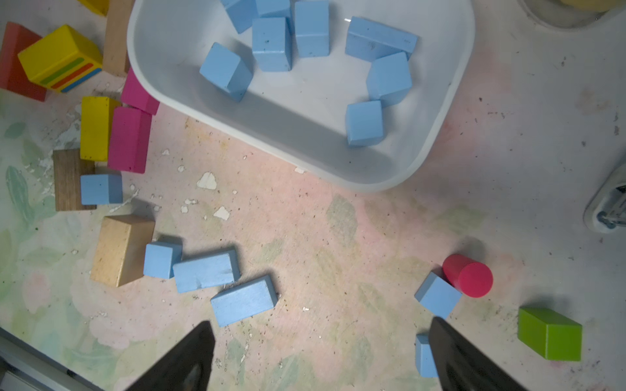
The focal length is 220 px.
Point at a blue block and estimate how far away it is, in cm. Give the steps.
Position in the image: (248, 299)
Opposite edges: (214, 312), (274, 289)
Size in pixels = √((274 - 214)² + (312 - 289)²) = 64 px
Real size ≈ 6.5 cm
Distance from the camera = focal length · real size / size in pixels = 220 · 6.5 / 64 = 22.3 cm
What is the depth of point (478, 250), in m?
0.223
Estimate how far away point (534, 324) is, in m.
0.205
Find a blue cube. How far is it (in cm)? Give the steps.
Position in the image: (225, 69)
Opposite edges: (216, 86), (239, 56)
Size in pixels = √((239 - 216)² + (86 - 56)²) = 38 px
Real size ≈ 3.2 cm
Distance from the camera = focal length · real size / size in pixels = 220 · 3.2 / 38 = 18.5 cm
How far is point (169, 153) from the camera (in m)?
0.237
